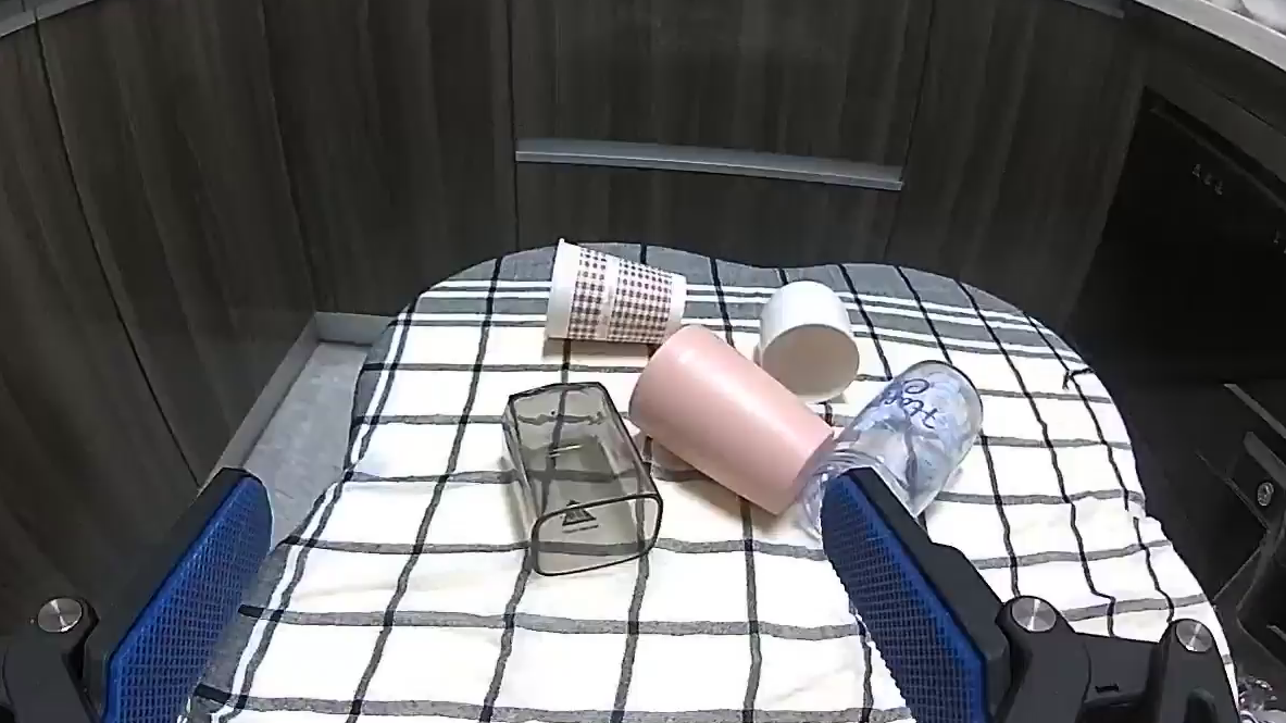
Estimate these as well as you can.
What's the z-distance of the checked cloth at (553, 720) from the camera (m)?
approximately 0.255 m

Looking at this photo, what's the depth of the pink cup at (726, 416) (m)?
approximately 0.348 m

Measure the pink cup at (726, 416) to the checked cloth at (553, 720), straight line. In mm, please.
approximately 181 mm

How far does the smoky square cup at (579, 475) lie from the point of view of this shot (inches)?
approximately 13.2 in

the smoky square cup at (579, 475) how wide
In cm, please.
approximately 6.7 cm

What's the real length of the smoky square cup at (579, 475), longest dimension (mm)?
approximately 105 mm

